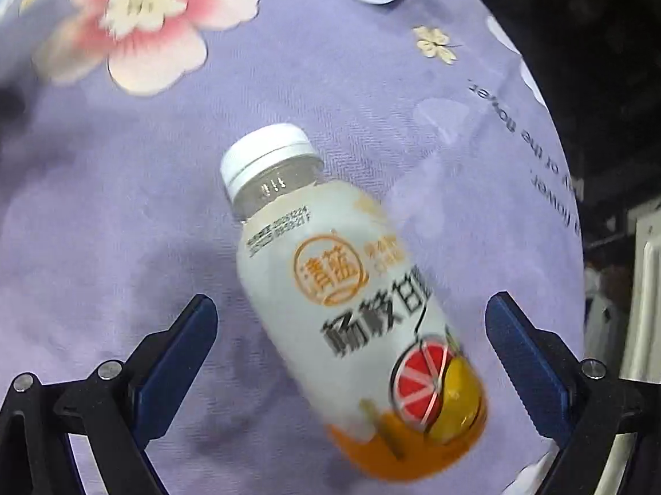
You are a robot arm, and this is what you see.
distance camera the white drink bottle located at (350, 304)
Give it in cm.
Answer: 10.3 centimeters
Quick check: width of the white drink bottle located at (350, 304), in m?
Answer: 0.055 meters
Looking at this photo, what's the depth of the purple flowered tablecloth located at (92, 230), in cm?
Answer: 13.4 centimeters
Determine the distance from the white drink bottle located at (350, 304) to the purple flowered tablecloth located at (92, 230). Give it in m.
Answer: 0.127 meters
